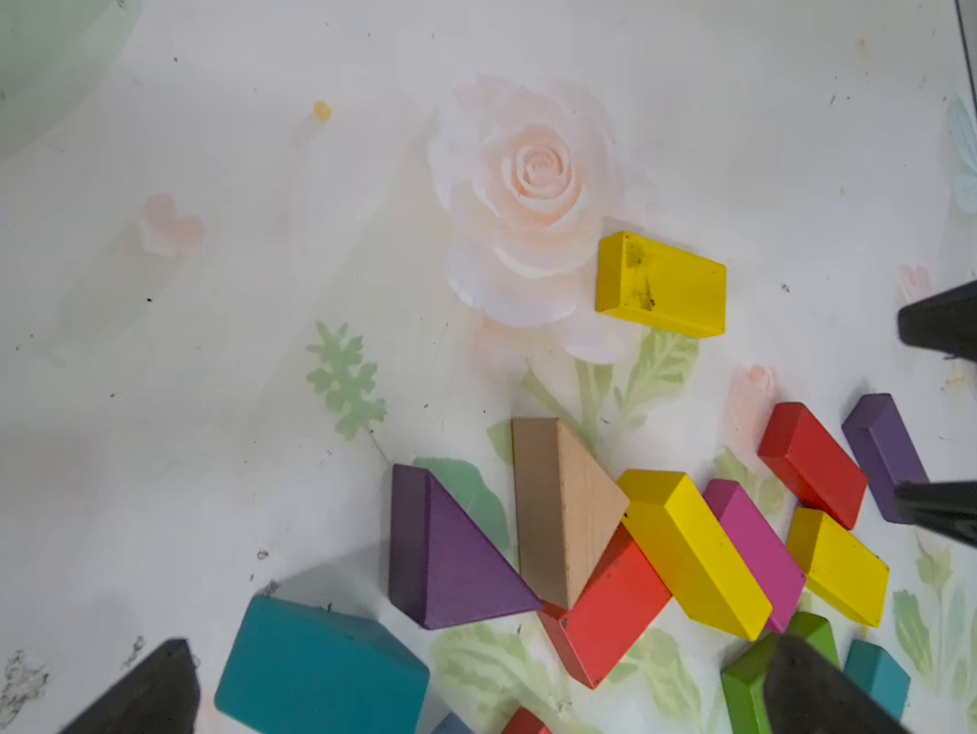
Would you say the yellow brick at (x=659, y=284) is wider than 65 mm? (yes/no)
no
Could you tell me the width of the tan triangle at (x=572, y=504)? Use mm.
37 mm
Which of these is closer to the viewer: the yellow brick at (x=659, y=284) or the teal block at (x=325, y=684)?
the teal block
